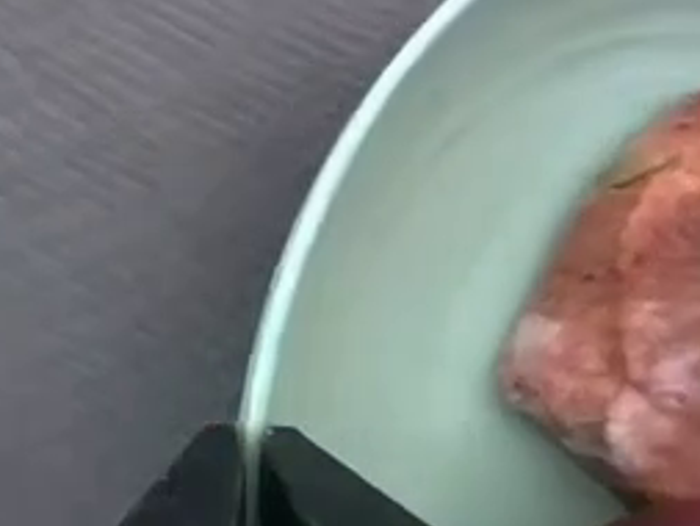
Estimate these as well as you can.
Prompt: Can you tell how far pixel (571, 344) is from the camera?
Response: Looking through the camera, pixel (571, 344) is about 0.142 m away.

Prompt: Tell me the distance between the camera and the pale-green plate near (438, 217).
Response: The pale-green plate near (438, 217) lies at roughly 0.136 m from the camera.

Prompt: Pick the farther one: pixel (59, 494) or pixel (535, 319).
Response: In terms of distance to the camera, between pixel (59, 494) and pixel (535, 319) the larger belongs to pixel (535, 319).

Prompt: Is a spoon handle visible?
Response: No

